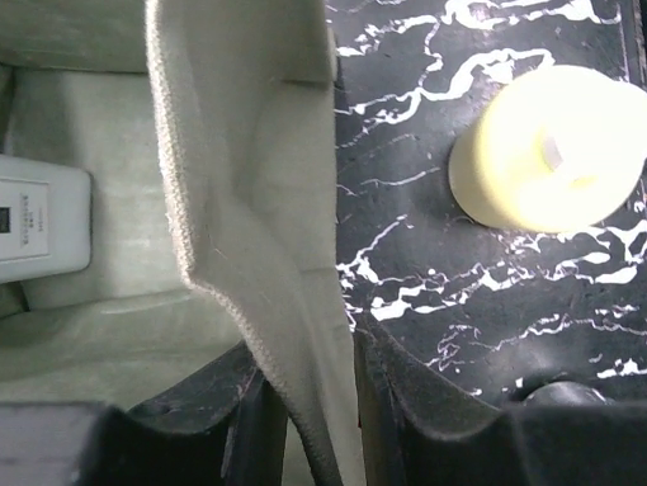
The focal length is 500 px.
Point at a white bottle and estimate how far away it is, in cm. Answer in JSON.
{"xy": [12, 216], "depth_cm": 28.4}
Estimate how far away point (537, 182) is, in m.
0.213
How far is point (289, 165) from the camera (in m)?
0.317
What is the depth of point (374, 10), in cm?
33.7
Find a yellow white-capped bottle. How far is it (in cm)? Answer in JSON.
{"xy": [556, 151], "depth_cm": 19.2}
